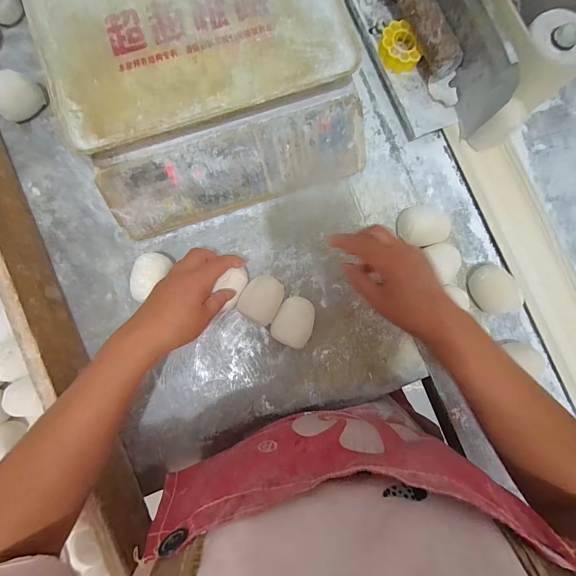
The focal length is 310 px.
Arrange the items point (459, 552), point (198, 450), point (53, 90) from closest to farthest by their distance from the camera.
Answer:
point (459, 552)
point (53, 90)
point (198, 450)

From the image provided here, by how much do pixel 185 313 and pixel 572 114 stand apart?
2.017 ft

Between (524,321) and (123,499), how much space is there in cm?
57.3

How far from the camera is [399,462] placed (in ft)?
0.79

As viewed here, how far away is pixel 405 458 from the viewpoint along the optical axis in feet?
0.81

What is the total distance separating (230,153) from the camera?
369mm

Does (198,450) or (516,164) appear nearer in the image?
(198,450)

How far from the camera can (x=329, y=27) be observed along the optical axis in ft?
1.11

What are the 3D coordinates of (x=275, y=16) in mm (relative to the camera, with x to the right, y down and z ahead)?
(-14, -303, 341)

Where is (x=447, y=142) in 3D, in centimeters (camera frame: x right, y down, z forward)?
(22.9, -20.9, 43.8)

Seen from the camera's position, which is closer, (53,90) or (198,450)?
(53,90)

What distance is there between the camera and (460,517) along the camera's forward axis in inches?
7.96

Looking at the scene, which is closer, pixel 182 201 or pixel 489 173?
pixel 182 201

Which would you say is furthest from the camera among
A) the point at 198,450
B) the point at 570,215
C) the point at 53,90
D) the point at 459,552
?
the point at 570,215

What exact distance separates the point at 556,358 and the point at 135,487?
0.58 metres

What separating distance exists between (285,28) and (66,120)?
0.26 metres

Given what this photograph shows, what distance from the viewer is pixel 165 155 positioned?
35.4cm

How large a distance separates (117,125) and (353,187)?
0.969 feet

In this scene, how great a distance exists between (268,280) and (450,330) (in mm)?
207

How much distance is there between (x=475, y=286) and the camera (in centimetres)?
40.9

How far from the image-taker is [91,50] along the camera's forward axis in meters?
0.34

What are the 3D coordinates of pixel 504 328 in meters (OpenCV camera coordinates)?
(0.298, 0.056, 0.421)

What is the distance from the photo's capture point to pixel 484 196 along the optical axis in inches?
17.02
